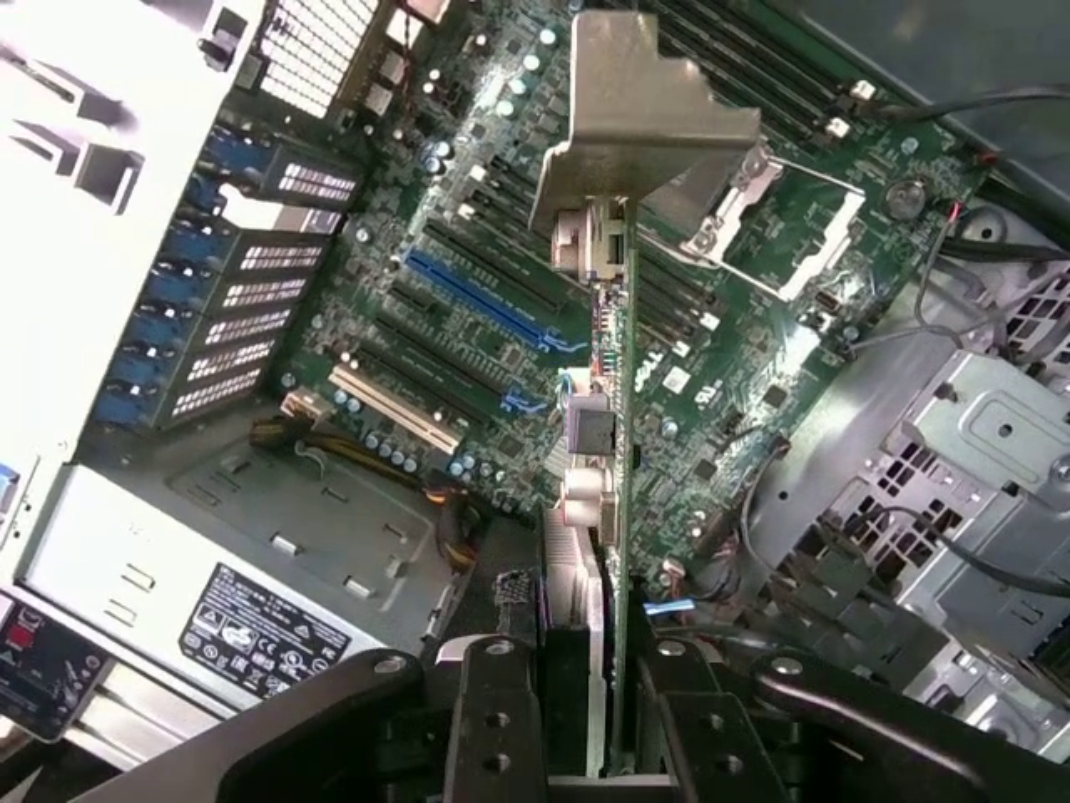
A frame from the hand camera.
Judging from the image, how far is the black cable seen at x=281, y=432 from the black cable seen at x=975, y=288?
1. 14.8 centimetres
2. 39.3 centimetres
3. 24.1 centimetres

2

